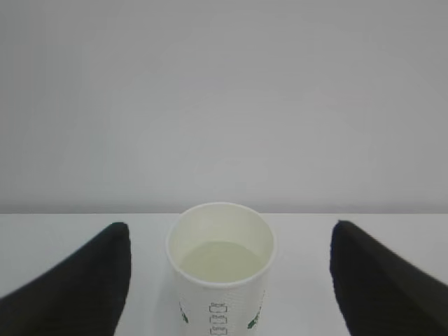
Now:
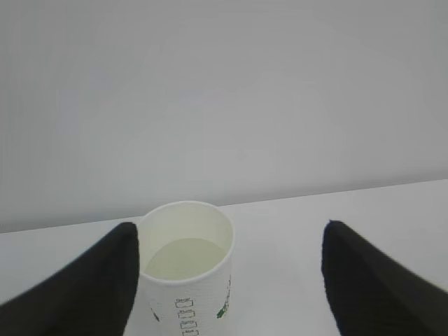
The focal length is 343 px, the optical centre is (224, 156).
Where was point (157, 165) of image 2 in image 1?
[195, 164]
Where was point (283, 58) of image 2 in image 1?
[338, 67]
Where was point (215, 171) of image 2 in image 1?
[251, 177]
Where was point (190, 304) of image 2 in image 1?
[224, 310]
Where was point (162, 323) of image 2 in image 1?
[190, 325]
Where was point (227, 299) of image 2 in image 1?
[259, 310]
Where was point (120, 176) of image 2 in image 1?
[156, 171]
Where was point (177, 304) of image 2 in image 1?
[211, 308]
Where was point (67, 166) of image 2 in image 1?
[107, 155]
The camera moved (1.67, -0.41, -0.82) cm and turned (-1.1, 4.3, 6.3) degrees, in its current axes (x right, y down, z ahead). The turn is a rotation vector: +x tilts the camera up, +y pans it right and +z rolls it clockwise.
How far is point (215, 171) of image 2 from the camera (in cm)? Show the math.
In image 1: (251, 177)
Lens distortion: small
With the camera's turn undone = (251, 177) rotated by (1.1, -4.3, -6.3) degrees = (227, 169)
Parallax in x = 227 - 215 = 12 px
Pixels from centre = 227 - 224 = 3 px
Depth = (focal length * move right - pixels from centre * move ahead) / parallax = (343 * 1.67 - 3 * (-0.82)) / 12 = (572.81 - (-2.46)) / 12 = 575.27 / 12 = 47.9 cm
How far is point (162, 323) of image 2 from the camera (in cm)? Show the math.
In image 1: (190, 325)
Lens distortion: small
With the camera's turn undone = (190, 325) rotated by (1.1, -4.3, -6.3) degrees = (183, 322)
Parallax in x = 183 - 162 = 21 px
Pixels from centre = 183 - 224 = -41 px
Depth = (focal length * move right - pixels from centre * move ahead) / parallax = (343 * 1.67 - (-41) * (-0.82)) / 21 = (572.81 - 33.62) / 21 = 539.19 / 21 = 25.7 cm
